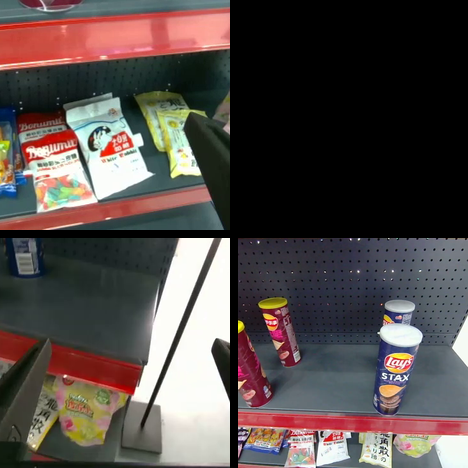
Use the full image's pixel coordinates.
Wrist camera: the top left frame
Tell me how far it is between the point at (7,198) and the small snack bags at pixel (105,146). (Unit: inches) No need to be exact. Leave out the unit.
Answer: 10
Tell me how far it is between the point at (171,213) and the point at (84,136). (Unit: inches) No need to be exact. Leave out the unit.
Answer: 21
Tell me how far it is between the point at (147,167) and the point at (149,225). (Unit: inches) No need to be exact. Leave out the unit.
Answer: 15
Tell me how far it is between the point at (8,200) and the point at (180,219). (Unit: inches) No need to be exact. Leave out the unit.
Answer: 26
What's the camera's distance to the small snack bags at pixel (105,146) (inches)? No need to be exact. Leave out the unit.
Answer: 25
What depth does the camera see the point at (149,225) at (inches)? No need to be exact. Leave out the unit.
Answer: 38
